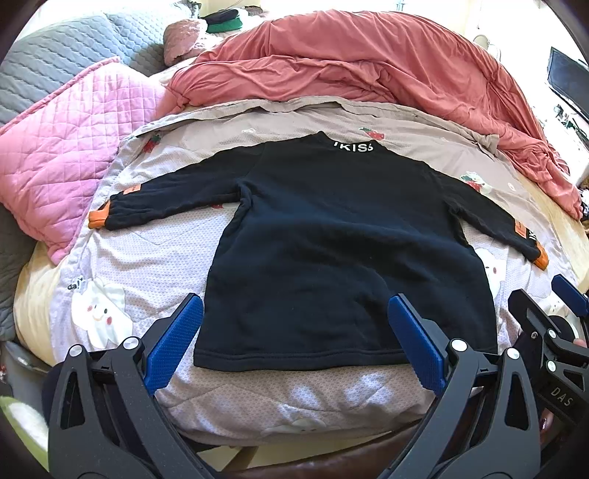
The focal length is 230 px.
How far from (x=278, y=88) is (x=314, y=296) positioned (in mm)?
580

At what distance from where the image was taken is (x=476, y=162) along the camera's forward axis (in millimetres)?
494

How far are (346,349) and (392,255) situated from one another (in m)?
0.139

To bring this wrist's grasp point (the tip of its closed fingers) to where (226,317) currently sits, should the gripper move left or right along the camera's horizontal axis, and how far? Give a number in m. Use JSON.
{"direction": "left", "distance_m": 0.075}

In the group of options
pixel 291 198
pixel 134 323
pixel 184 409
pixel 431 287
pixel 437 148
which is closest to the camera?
pixel 184 409

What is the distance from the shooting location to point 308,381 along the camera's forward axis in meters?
0.204

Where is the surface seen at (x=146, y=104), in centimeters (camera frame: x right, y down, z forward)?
(-45.7, -40.6, 50.3)

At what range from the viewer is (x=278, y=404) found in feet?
0.630

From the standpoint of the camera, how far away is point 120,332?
0.211 m

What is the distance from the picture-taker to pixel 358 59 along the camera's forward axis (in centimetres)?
54.0

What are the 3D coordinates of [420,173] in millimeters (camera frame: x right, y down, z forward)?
(274, -133, 422)

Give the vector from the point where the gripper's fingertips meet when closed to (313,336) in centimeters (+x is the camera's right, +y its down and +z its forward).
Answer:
(2.1, 7.3, 9.6)

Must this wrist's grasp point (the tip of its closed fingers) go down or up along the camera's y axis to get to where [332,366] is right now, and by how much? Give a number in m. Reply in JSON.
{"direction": "down", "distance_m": 0.105}

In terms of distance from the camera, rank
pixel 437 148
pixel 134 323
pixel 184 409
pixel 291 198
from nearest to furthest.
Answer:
1. pixel 184 409
2. pixel 134 323
3. pixel 291 198
4. pixel 437 148

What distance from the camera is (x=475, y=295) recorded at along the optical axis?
248 millimetres

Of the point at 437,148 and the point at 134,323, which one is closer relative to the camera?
the point at 134,323

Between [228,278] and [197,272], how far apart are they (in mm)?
54

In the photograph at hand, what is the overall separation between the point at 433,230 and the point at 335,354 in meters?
0.263

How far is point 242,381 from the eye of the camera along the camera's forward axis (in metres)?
0.202

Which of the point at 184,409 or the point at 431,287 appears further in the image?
the point at 431,287

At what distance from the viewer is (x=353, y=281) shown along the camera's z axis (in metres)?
0.268

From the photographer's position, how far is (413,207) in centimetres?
36.2

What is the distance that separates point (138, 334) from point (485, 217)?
630mm

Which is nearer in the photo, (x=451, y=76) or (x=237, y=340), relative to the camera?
(x=237, y=340)

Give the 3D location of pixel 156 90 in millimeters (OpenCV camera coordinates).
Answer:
(-453, -478, 532)

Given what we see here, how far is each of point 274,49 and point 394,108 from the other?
1.394 feet

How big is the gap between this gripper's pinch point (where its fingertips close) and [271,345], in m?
0.120
